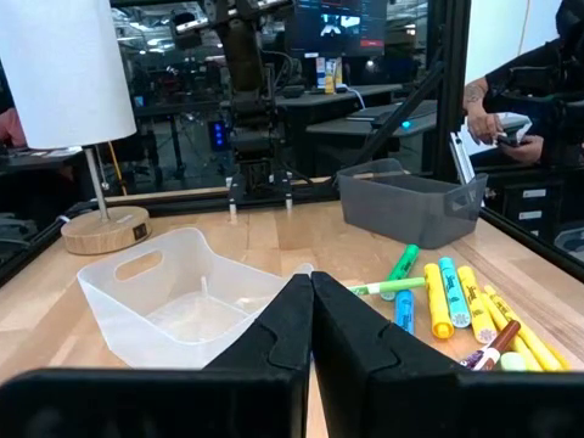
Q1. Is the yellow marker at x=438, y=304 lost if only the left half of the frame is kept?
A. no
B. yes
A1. B.

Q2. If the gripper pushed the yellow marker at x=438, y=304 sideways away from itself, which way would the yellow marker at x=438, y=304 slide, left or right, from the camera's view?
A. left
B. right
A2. B.

